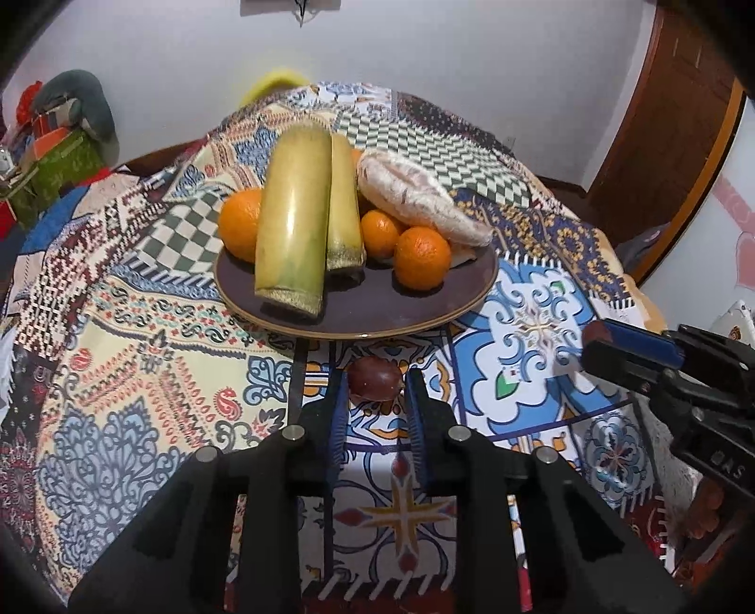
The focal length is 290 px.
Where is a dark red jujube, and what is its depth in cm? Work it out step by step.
Pixel: (375, 378)
Opposite edges: (374, 356), (374, 401)
Size in the image = 401 - 356 = 45 px
Actual size ~ 2.1 cm
Depth = focal length * actual size / size in the image = 290 * 2.1 / 45 = 13.5 cm
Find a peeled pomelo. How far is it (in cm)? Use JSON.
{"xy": [419, 196], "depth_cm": 15.8}
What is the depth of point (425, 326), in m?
0.13
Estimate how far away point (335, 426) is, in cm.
9.0
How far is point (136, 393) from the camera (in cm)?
11.0
